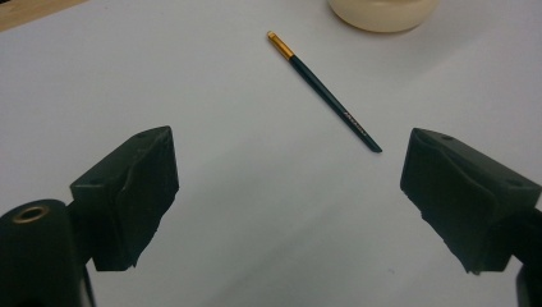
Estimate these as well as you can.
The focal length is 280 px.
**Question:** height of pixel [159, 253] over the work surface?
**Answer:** Approximately 0 mm

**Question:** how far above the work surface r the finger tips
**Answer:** Approximately 75 mm

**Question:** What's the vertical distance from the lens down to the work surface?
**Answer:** Approximately 174 mm

